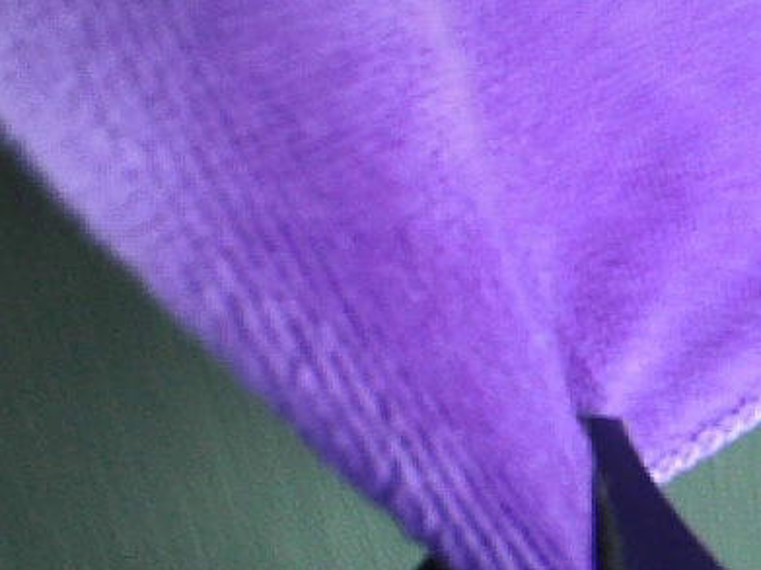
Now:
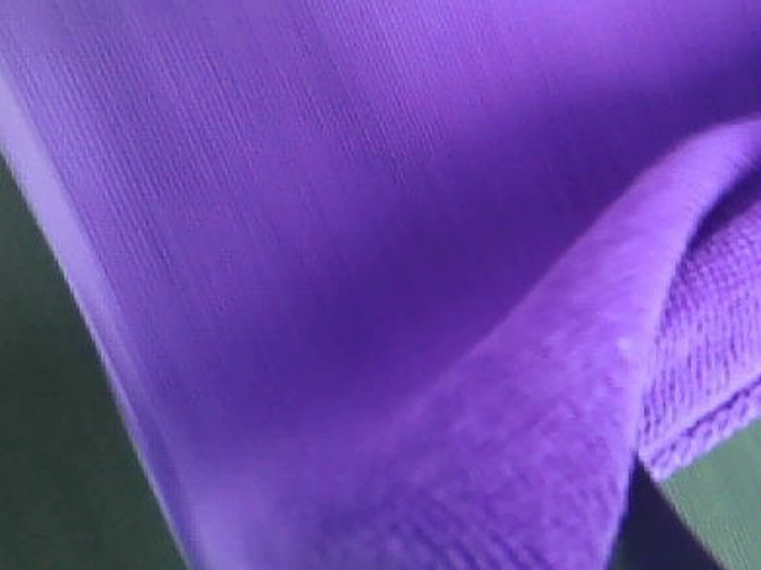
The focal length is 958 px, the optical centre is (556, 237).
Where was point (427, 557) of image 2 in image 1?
on the gripper
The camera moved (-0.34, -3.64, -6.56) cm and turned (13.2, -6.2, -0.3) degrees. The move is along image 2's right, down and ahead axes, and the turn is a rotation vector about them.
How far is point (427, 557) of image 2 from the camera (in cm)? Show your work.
Same point in image 1: it moves with the camera, so can't triangulate
Depth ~ 8.4 cm
